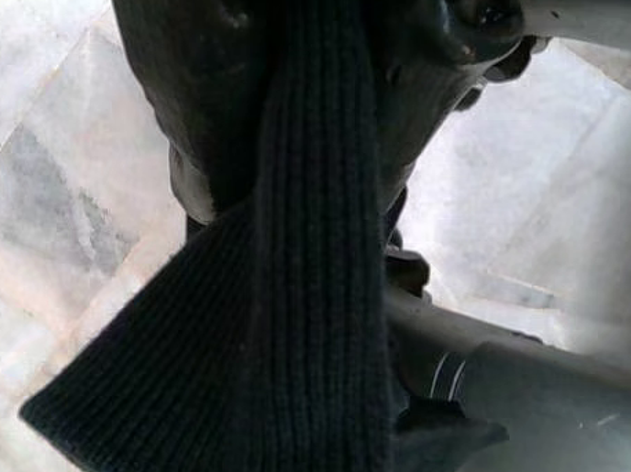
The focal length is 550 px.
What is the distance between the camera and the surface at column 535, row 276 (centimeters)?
It's about 91.6 cm away.

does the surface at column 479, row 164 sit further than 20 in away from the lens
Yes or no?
yes

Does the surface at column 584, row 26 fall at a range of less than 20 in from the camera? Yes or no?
yes

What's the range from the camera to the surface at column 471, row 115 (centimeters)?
It's about 84.1 cm away.

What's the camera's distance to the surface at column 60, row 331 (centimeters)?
I'd say 84.7 cm.

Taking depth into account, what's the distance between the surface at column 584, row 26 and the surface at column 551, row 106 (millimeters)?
548 mm or so.

